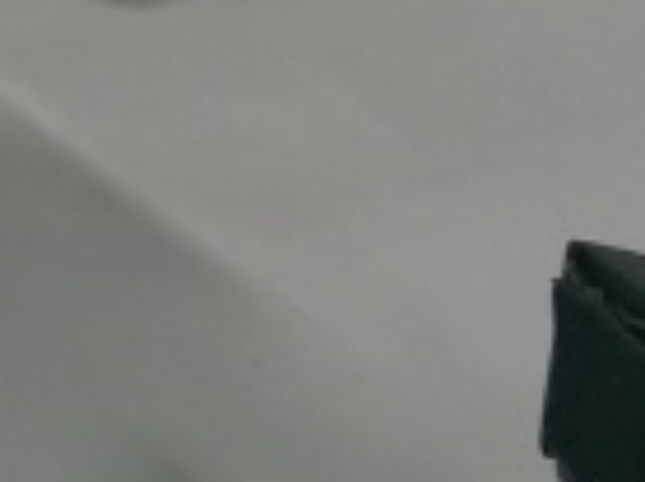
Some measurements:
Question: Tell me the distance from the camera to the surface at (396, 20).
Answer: 234 mm

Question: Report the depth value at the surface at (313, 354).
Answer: 166 mm

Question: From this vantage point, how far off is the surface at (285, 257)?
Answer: 179 mm

